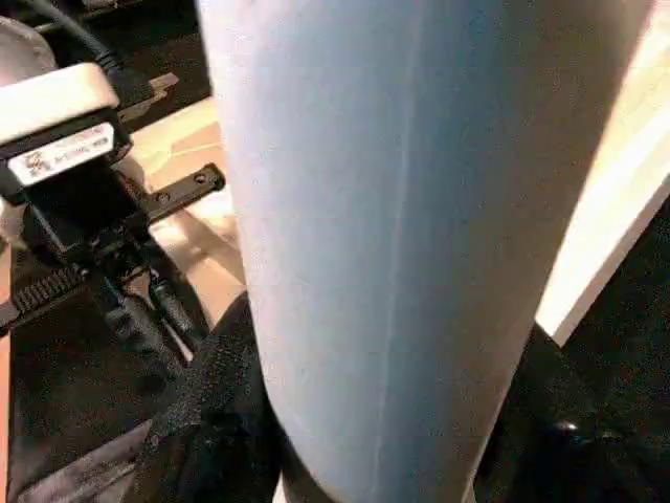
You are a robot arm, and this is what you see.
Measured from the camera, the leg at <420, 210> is 4.4 centimetres away.
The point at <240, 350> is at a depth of 7.7 centimetres.
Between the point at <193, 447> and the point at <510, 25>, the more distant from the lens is the point at <193, 447>.
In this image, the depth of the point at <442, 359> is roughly 5.5 centimetres.
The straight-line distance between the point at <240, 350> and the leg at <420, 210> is 4.8 centimetres.
